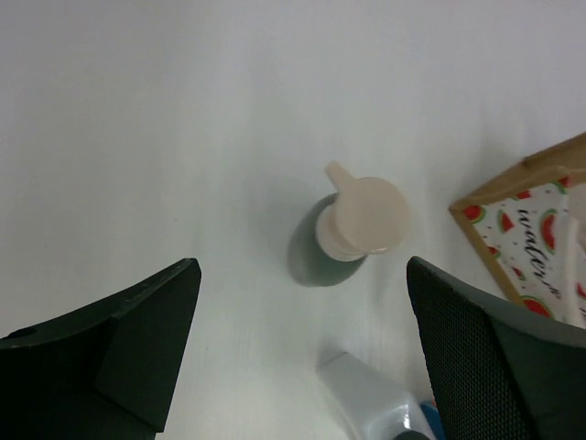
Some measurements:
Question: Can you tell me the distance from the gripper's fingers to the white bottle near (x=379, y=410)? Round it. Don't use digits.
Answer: fifteen centimetres

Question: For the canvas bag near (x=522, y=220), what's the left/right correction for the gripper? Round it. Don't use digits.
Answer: twenty-three centimetres right

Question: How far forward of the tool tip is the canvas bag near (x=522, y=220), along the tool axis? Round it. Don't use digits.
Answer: sixteen centimetres

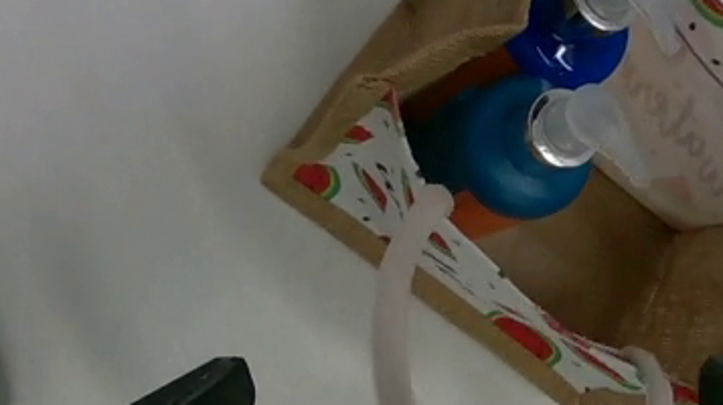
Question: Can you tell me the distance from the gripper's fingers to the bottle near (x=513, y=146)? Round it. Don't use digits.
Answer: fifteen centimetres

